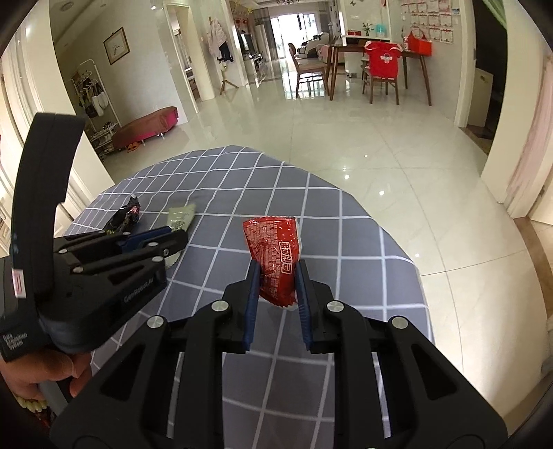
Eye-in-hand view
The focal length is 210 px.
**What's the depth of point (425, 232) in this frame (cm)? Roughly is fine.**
Point (425, 232) sits about 89 cm away.

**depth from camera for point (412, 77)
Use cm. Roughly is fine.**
It's roughly 221 cm from the lens.

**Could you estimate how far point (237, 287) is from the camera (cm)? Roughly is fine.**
Looks like 10 cm.

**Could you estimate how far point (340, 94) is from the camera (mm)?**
Around 2456 mm.

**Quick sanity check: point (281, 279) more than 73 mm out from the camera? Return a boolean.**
True

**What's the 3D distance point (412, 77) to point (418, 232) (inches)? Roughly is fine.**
Somewhere around 111 in.

